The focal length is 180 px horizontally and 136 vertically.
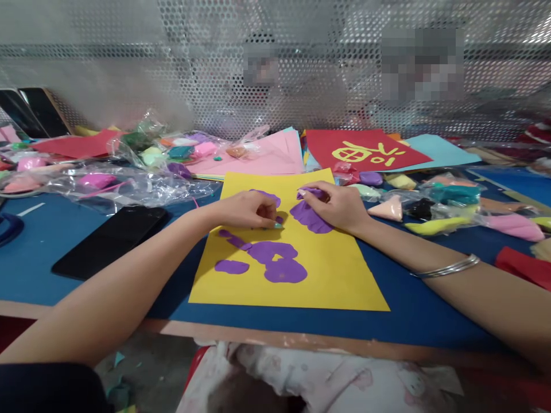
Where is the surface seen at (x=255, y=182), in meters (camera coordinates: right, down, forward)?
(-0.041, -0.064, 0.364)

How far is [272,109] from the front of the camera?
1.922 feet

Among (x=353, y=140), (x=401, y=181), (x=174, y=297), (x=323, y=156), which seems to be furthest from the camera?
(x=353, y=140)

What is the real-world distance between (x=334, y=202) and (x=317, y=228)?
0.061 metres

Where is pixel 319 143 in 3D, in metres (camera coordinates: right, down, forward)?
(0.116, -0.222, 0.513)

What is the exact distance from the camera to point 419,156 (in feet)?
1.414

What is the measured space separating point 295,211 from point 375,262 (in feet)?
0.467

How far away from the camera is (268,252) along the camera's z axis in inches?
9.67

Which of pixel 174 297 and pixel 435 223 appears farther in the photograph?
pixel 435 223

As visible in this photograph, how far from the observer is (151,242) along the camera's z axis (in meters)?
0.170

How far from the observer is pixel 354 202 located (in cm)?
26.7

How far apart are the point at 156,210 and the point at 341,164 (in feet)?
1.206

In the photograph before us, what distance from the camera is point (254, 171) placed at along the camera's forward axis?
40.2cm

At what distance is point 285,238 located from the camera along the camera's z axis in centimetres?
27.0

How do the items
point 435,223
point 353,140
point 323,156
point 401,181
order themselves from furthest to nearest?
point 353,140
point 323,156
point 401,181
point 435,223

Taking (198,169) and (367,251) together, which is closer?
(367,251)

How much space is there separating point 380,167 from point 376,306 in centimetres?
34.9

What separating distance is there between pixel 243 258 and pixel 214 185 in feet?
0.644

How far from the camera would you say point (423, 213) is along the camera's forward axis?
31.3 cm

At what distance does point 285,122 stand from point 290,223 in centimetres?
49.7

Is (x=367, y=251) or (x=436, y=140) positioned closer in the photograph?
(x=367, y=251)

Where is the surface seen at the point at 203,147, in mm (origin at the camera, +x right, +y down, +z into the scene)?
(-183, -196, 442)

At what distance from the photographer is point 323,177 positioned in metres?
0.367
